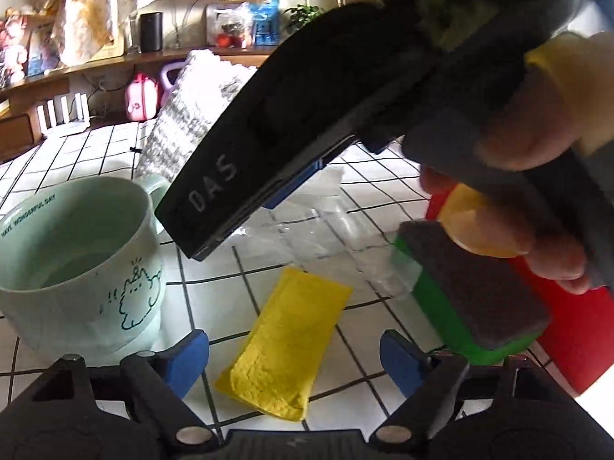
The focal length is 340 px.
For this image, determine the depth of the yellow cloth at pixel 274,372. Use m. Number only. 0.147
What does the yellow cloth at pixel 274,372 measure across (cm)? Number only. 3.7
